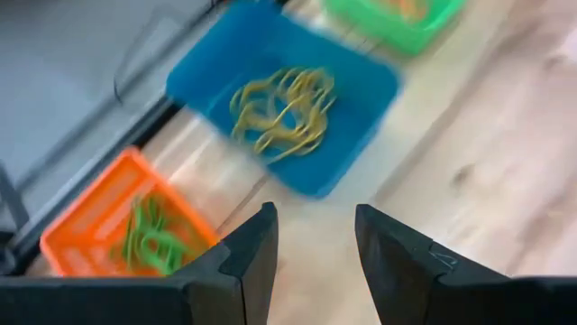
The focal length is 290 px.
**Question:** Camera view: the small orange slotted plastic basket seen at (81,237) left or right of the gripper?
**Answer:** Left

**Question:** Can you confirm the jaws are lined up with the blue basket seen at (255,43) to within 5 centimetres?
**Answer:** No

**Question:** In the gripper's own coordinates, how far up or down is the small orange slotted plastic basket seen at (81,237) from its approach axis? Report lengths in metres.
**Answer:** Down by 0.104 metres

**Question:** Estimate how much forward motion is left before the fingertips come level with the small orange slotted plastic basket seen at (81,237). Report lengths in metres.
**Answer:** 0.138 metres

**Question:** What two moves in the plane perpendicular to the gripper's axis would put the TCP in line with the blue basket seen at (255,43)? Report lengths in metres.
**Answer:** Left by 0.051 metres, up by 0.072 metres

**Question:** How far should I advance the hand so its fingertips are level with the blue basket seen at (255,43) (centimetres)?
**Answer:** 25.6 centimetres

